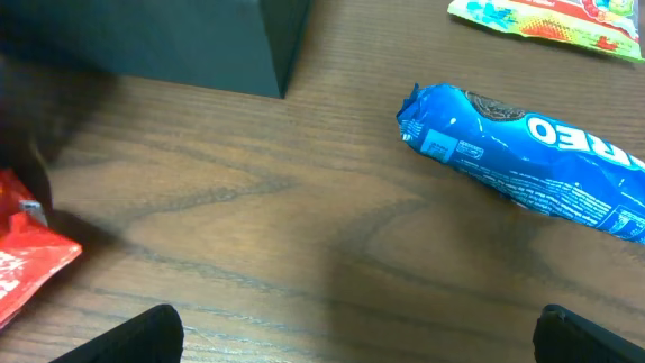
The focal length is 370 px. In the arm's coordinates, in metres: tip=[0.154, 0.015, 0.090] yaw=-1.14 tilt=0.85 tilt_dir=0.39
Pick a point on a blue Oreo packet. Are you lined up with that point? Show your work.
Blue Oreo packet: at (557, 169)
Going straight down, the gripper lands at: (348, 348)
Gap right in the image: about 0.108 m
Gap up in the image: about 0.087 m
Image right, in the arm's axes = (cos(yaw), sin(yaw)) = (cos(-1.14), sin(-1.14)) = (0.418, -0.909)
Image up, in the arm's axes = (-sin(yaw), cos(yaw)) = (0.909, 0.418)
Move = gap right * image right + gap up * image up = 0.108 * (0.418, -0.909) + 0.087 * (0.909, 0.418) = (0.124, -0.062) m
Target = tip + move = (0.154, 0.015) + (0.124, -0.062) = (0.278, -0.047) m
Length of the move = sqrt(0.124^2 + (-0.062)^2) = 0.139 m
Lined up (within 0.02 m)? 0.139 >= 0.02, so no
